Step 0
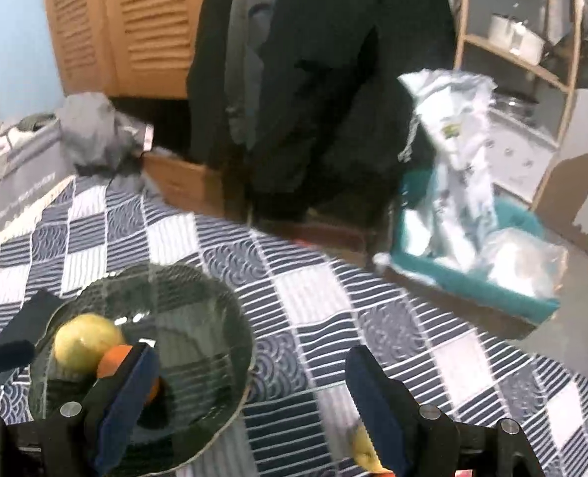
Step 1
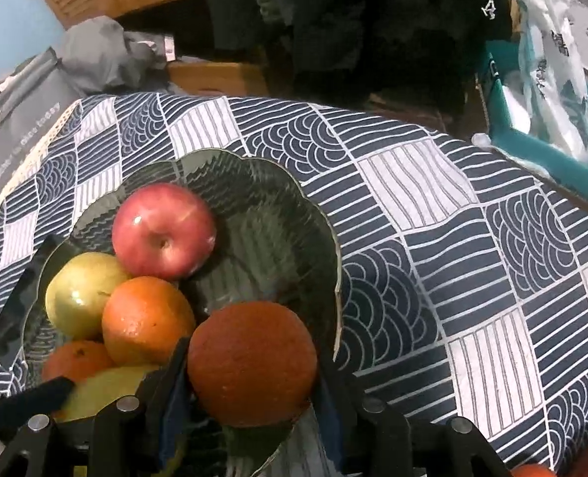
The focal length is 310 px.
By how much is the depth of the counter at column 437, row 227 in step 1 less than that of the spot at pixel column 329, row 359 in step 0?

96 mm

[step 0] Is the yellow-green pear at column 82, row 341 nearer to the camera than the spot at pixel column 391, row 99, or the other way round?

the yellow-green pear at column 82, row 341

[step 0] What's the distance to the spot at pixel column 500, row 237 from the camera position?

460 mm

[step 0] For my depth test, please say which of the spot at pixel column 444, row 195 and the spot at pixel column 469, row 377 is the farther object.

the spot at pixel column 444, row 195

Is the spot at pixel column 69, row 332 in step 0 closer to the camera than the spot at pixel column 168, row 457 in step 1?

no

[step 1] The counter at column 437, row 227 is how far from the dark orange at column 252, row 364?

161 mm

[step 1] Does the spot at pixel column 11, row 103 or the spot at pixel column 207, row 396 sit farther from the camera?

the spot at pixel column 11, row 103

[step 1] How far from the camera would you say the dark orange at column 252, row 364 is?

84 mm

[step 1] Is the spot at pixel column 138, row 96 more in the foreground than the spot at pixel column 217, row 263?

no

